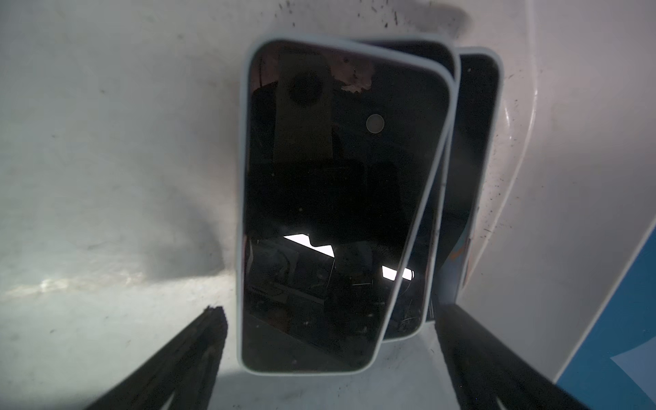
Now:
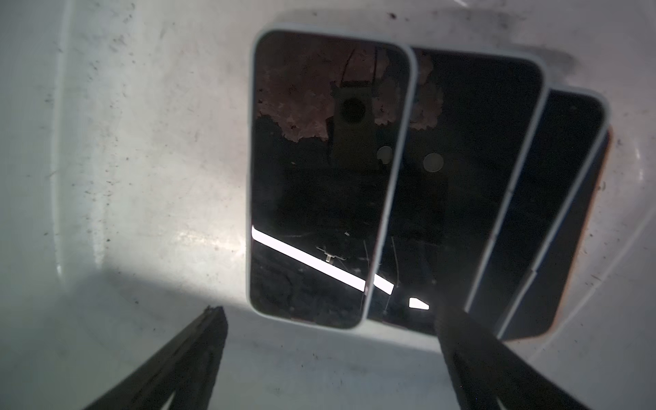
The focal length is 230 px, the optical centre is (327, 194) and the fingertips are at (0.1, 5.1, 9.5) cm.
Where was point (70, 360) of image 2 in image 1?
out of view
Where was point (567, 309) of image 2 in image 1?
[470, 262]
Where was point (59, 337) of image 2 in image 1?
out of view
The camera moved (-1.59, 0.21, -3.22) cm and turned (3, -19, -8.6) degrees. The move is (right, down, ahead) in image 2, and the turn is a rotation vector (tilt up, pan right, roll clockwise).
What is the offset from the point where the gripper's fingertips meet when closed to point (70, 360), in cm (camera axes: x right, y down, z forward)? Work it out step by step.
Match in image 1: out of view, so can't triangulate
Depth: about 12.1 cm
Right of the camera: about -13.5 cm
Down from the camera: about 8.2 cm
From the fingertips = (right, down, depth) - fingertips = (-13.5, 8.2, 12.1) - (0.1, 5.1, 9.5) = (-13.6, 3.1, 2.6) cm
Between the fingers? no
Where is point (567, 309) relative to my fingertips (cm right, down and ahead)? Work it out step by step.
Match in image 1: (470, 262)
Lens distortion: small
Without the rotation = (470, 262) rotated by (-3, 19, 8.6) degrees = (596, 336)
Parallax in x = 596 - 567 = 29 px
Pixels from centre = 596 - 327 = 269 px
Depth = (focal length * move right - pixels from centre * move ahead) / parallax = (230 * (-1.59) - 269 * (-3.22)) / 29 = (-365.7 - (-866.18)) / 29 = 500.48 / 29 = 17.3 cm
Right of the camera: about 18.0 cm
Down from the camera: about 8.0 cm
From the fingertips = (right, down, depth) - fingertips = (18.0, 8.0, 17.3) - (0.1, 5.1, 9.5) = (17.9, 2.9, 7.8) cm
Between the fingers? no
